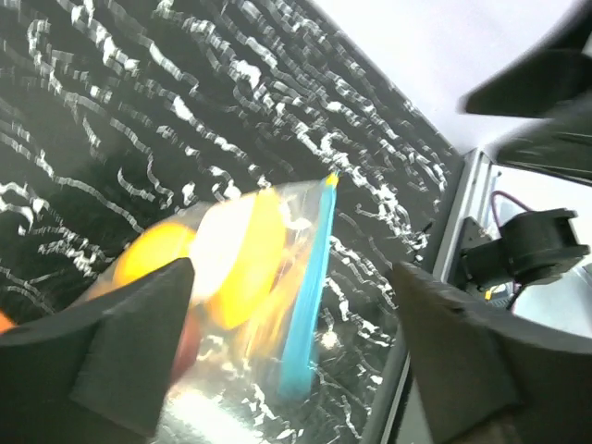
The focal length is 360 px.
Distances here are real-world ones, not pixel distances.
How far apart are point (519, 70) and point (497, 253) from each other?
29.3 centimetres

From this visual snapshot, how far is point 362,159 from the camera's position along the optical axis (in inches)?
20.69

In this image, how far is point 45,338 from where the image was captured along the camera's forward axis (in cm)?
6.8

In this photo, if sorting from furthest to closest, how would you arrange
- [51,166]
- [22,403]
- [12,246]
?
[51,166]
[12,246]
[22,403]

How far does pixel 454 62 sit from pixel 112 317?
730mm

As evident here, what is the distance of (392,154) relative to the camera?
0.57 meters

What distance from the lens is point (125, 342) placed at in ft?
0.31

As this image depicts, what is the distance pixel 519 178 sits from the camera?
74.9 centimetres

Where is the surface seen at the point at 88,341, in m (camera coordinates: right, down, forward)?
(-0.045, 0.025, 0.077)

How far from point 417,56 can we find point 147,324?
71.3cm

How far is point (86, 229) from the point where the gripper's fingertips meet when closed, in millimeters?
228

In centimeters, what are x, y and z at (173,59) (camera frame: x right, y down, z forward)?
(-14.3, -19.2, 41.5)

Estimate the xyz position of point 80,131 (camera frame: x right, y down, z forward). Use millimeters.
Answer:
(-198, -86, 326)

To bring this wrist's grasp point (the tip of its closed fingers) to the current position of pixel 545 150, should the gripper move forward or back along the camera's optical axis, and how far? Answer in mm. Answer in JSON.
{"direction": "forward", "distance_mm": 63}

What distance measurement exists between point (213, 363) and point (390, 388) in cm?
20.6

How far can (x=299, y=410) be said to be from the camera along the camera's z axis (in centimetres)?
33.2

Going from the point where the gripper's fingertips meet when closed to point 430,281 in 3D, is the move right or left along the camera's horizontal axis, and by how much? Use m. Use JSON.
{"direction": "right", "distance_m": 0.046}

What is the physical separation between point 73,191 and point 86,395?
0.908 feet

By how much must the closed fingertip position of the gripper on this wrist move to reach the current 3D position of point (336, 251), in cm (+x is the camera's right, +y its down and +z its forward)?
(4.8, 1.1, 28.3)

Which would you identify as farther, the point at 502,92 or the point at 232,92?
the point at 232,92

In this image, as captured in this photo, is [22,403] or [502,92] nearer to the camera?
[22,403]

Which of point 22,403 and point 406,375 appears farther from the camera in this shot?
point 406,375

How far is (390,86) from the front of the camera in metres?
0.65

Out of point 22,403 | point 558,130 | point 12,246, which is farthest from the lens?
point 12,246

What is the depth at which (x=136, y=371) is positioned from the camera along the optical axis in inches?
3.93

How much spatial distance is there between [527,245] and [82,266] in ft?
1.59

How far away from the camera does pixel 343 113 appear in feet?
1.79
